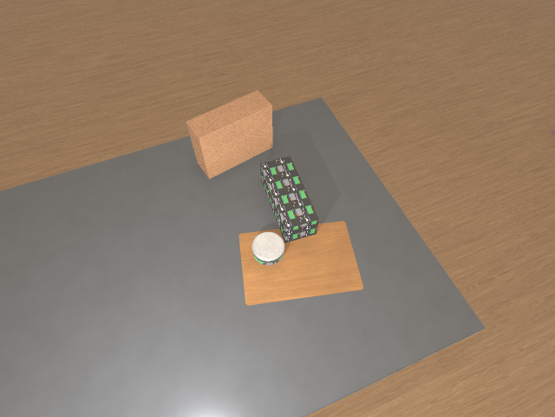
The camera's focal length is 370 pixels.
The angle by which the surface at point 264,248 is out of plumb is 90 deg.
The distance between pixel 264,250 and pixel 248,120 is 14.4 inches.
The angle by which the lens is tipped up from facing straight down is 33 deg.
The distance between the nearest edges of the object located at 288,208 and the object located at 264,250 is 0.3 inches.
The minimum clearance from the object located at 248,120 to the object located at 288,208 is 3.5 inches.
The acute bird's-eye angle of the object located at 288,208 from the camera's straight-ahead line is 19 deg.
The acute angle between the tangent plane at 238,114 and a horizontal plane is 1 deg.
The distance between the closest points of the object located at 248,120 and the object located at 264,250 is 10.2 inches.
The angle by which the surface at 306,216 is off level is 0 deg.
